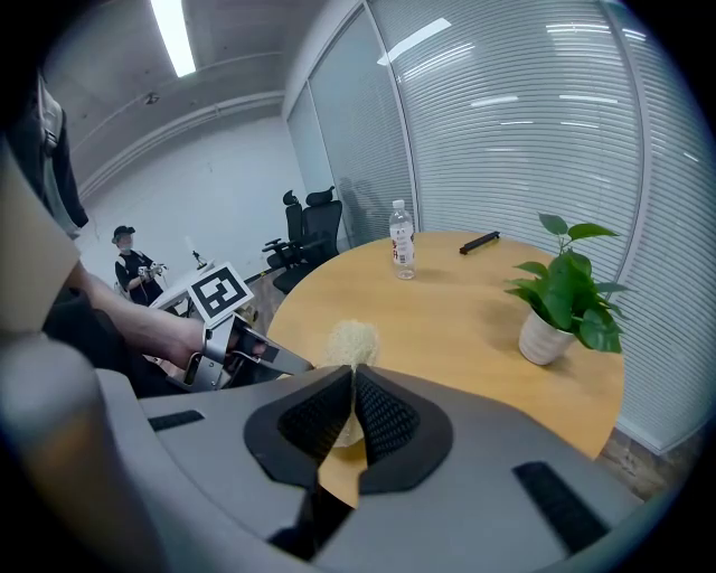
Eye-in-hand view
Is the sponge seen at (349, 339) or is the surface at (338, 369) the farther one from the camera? the sponge seen at (349, 339)
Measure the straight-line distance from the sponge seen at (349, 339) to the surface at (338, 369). 25 millimeters
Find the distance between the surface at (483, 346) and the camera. 249 millimeters
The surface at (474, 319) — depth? 305 millimeters
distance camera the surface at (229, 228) 2196 millimeters
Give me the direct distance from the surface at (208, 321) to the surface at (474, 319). 439 millimeters
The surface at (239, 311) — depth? 183 millimeters
